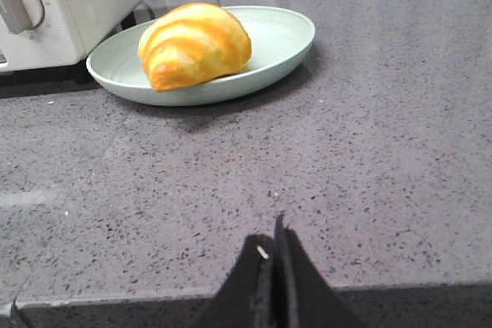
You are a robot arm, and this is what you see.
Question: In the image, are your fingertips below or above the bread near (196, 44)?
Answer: The fingertips appear below the bread near (196, 44) in the image.

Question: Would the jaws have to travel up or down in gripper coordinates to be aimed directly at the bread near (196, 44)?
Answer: Move the gripper up.

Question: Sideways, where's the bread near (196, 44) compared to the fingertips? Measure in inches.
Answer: For the bread near (196, 44): 1.9 inches left.

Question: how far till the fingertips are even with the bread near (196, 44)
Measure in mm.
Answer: Approximately 180 millimetres.

